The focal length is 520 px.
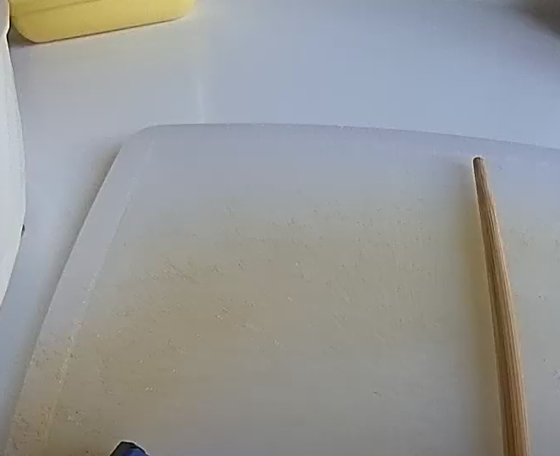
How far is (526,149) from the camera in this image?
0.196m

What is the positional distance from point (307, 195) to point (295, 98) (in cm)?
7.9

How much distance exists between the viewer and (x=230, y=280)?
0.155m

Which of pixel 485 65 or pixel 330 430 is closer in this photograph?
pixel 330 430

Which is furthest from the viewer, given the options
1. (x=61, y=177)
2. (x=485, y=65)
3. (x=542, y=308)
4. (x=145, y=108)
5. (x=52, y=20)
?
(x=52, y=20)

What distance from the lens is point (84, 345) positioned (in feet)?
0.464

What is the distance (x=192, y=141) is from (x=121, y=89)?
0.081 m

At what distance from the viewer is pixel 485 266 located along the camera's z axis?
0.154 meters

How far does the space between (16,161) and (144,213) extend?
5.1 centimetres

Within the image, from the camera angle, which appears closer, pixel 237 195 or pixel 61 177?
pixel 237 195

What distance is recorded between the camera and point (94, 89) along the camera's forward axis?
261mm

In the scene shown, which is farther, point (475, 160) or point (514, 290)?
point (475, 160)

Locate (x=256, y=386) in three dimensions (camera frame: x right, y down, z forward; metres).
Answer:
(-0.007, 0.041, 0.130)

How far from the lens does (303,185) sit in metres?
0.182

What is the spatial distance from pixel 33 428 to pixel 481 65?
272 mm

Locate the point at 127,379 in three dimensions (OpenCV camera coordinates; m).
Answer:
(-0.043, 0.040, 0.133)

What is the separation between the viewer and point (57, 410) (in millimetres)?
128

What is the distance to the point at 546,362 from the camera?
129 millimetres

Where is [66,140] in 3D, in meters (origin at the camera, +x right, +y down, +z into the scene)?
(-0.101, -0.043, 0.229)

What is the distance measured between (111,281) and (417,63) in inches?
7.74

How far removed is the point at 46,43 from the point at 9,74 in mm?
193

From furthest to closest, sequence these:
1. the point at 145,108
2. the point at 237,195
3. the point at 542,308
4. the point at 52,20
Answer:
the point at 52,20, the point at 145,108, the point at 237,195, the point at 542,308

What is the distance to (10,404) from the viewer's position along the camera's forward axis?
5.37 inches
